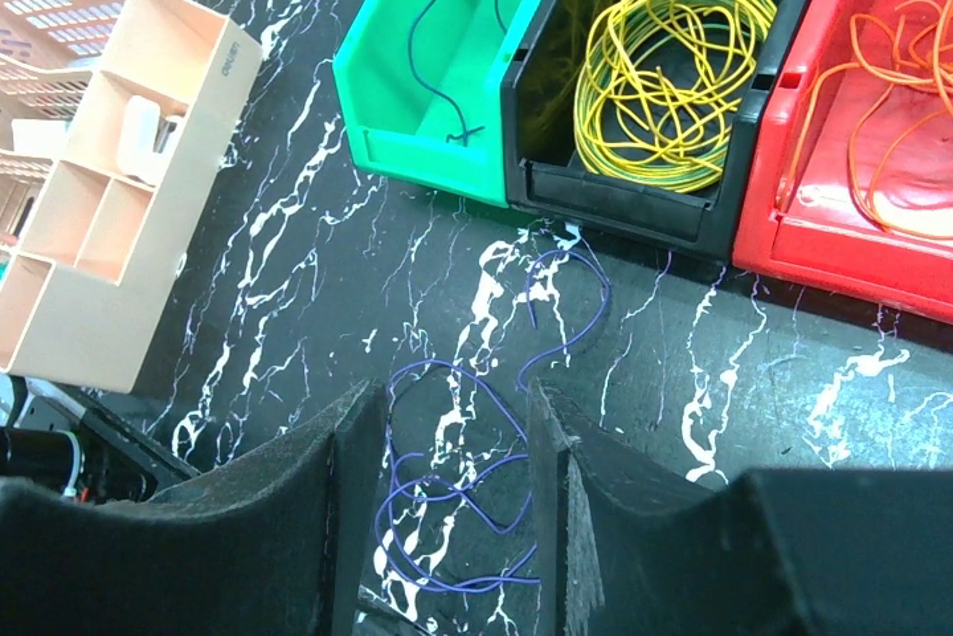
Question: In the frame, is the green plastic bin @ (409, 146) right or left of the jaws? Answer in JSON.
Answer: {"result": "left"}

Question: If the gripper's fingertips can travel only 8 centimeters, is the black bin @ (678, 221) out of reach? Answer in JSON.
Answer: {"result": true}

Question: Does a forward translation of 40 centimeters carry the gripper's fingertips past the point level with the green plastic bin @ (409, 146)? Answer in JSON.
Answer: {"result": true}

